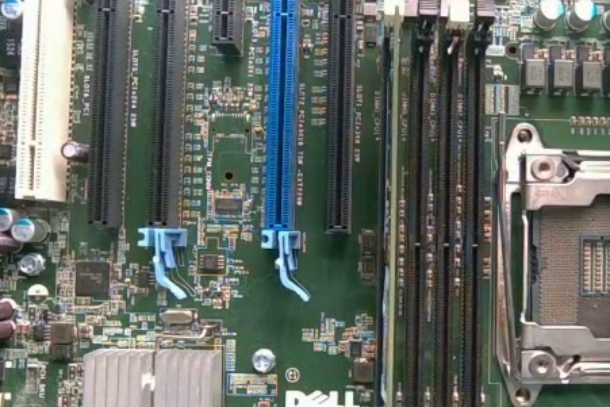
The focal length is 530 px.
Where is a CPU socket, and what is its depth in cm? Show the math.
Location: (601, 256)
Opposite edges: (601, 382), (603, 151)
Apparent size = sqrt((603 - 601)^2 + (382 - 151)^2) = 231 px
True size: about 8.5 cm
Depth = focal length * true size / apparent size = 530 * 8.5 / 231 = 19.5 cm
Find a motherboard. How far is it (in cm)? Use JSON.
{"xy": [303, 344], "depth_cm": 19.4}
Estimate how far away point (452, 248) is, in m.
0.194
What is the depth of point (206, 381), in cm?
18.6
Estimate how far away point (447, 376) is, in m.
0.192
